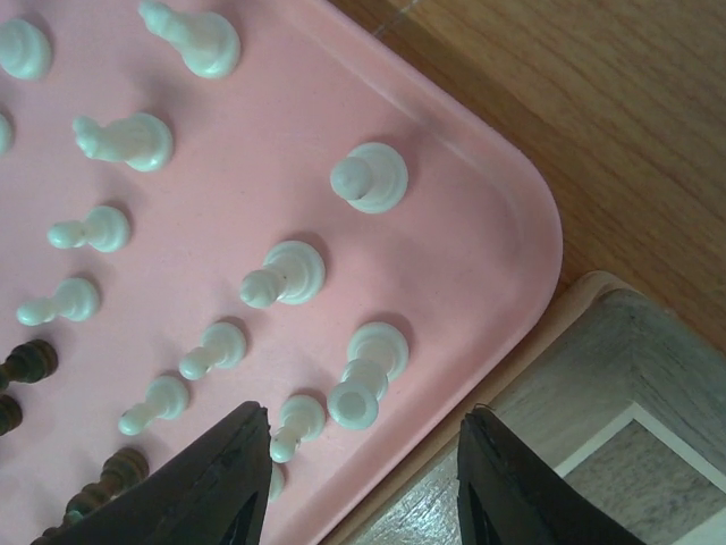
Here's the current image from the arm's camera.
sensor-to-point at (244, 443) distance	73 mm
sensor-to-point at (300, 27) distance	125 mm
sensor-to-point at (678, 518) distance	109 mm
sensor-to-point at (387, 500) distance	130 mm
